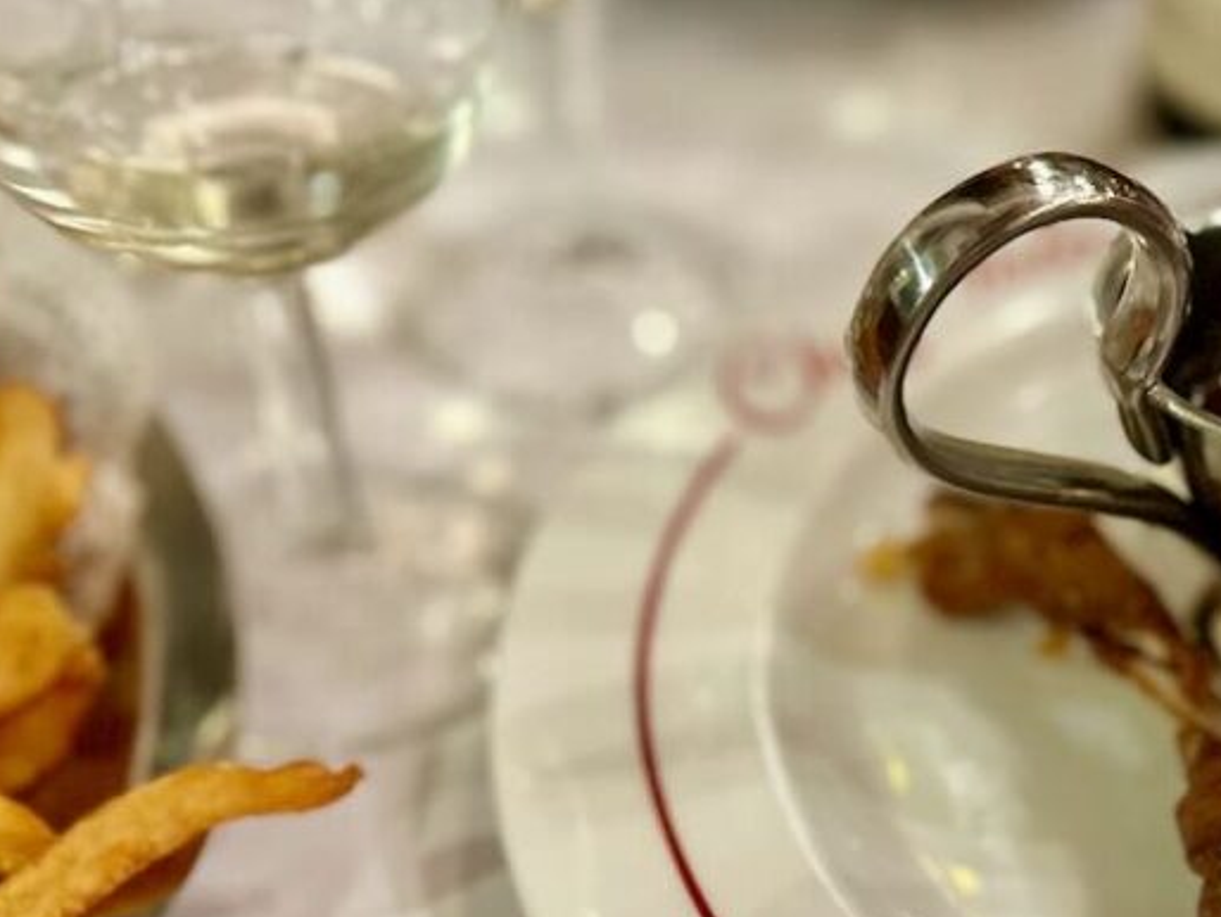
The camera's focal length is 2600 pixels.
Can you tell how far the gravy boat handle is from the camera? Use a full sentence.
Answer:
The camera depth at the gravy boat handle is 323 mm.
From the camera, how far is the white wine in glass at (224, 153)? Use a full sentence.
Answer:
In camera coordinates, the white wine in glass at (224, 153) has a depth of 370 mm.
